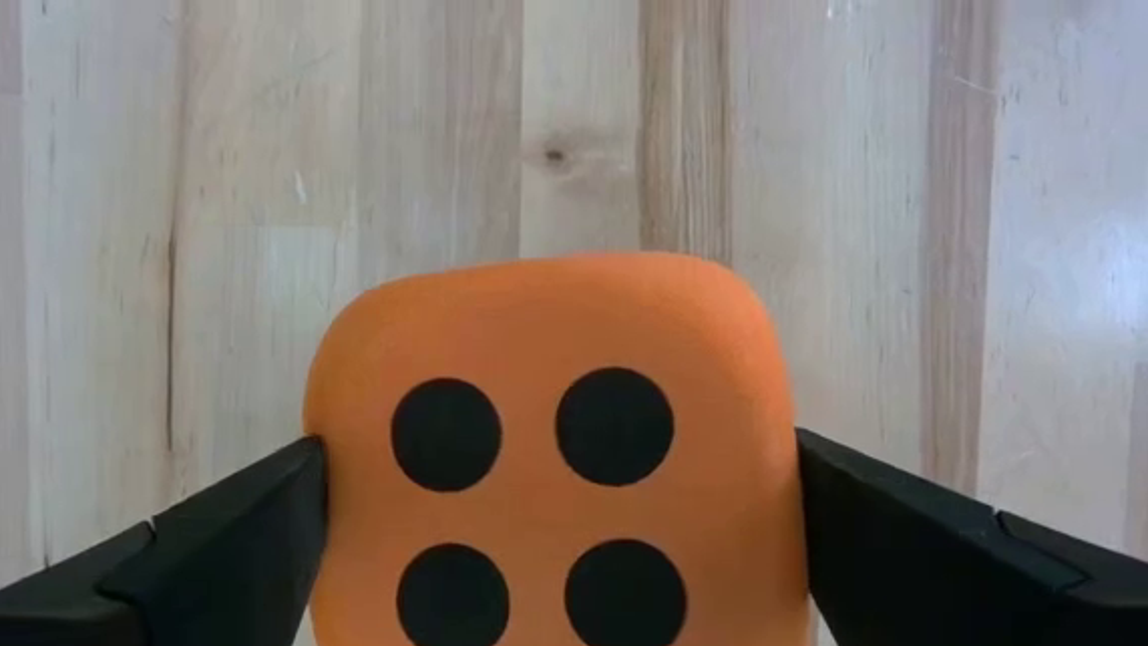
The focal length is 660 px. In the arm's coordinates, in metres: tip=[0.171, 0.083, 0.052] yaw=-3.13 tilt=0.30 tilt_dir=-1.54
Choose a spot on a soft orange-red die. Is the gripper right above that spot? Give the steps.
Soft orange-red die: pixel (557, 534)
Going straight down, the gripper lands at: (568, 469)
Gap right in the image ≈ -0.003 m
Gap up in the image ≈ -0.006 m
Image right, in the arm's axes = (cos(yaw), sin(yaw)) = (cos(-3.13), sin(-3.13)) = (-1.000, -0.012)
Image up, in the arm's axes = (-sin(yaw), cos(yaw)) = (0.012, -1.000)
Move = gap right × image right + gap up × image up = -0.003 × (-1.000, -0.012) + (-0.006) × (0.012, -1.000) = (0.003, 0.006) m
New position = tip + move = (0.171, 0.083) + (0.003, 0.006) = (0.174, 0.089) m
Length of the move = √(0.003² + 0.006²) = 0.007 m
Lined up (within 0.02 m)? 0.007 < 0.02, so yes
